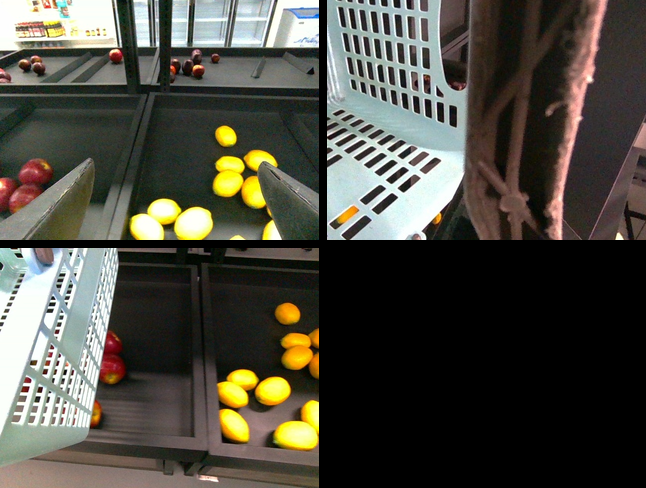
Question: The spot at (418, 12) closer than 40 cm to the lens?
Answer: Yes

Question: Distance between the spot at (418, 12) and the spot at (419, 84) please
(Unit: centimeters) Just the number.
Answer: 6.7

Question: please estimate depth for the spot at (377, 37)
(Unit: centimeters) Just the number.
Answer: 29.3

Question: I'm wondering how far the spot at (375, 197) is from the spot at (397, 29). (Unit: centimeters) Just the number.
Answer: 15.5

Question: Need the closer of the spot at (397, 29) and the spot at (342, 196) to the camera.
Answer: spot at (342, 196)

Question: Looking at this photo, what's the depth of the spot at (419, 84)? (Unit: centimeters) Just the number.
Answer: 29.3

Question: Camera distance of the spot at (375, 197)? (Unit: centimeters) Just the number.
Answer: 25.8

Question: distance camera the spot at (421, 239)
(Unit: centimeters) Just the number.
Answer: 21.6

